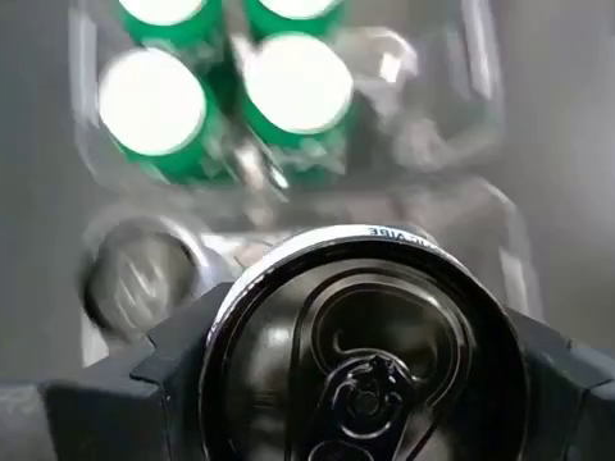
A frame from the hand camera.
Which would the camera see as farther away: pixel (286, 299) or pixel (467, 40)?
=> Pixel (467, 40)
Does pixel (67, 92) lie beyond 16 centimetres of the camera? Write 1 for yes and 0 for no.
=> 1
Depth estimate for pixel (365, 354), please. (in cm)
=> 7.8 centimetres
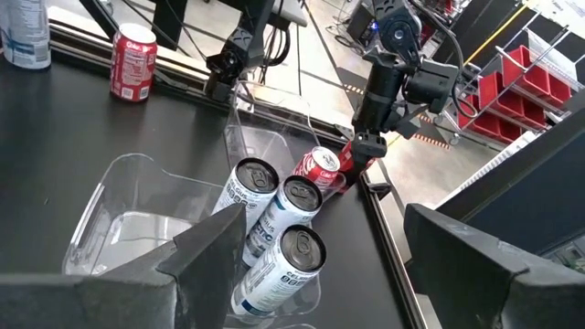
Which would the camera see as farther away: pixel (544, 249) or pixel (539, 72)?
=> Pixel (539, 72)
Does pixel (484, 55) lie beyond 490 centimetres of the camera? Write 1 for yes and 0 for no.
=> 0
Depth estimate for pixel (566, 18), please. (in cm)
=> 333.2 centimetres
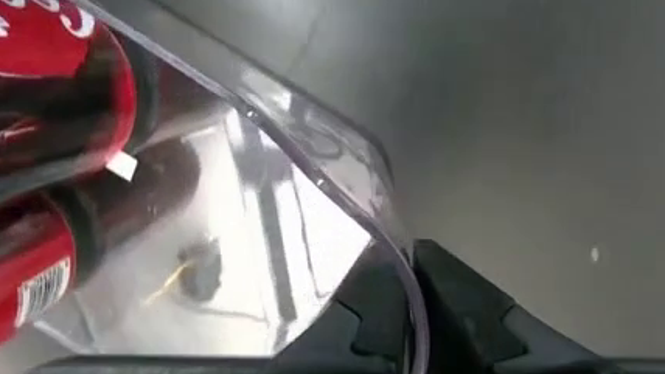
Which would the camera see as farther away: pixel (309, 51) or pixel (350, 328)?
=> Pixel (309, 51)
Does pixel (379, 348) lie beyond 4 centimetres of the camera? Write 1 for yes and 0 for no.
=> 1
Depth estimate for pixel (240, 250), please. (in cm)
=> 20.3 centimetres
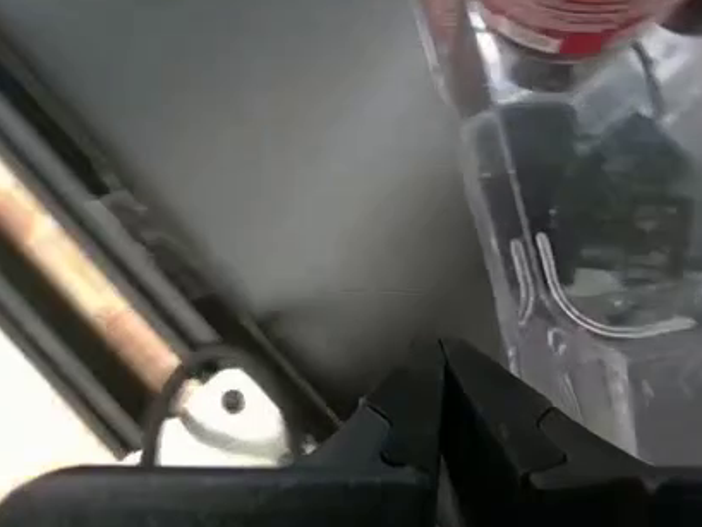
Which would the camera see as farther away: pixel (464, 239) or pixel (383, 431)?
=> Pixel (464, 239)
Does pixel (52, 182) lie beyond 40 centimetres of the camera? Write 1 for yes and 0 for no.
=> 0
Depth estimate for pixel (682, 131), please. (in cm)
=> 16.5 centimetres
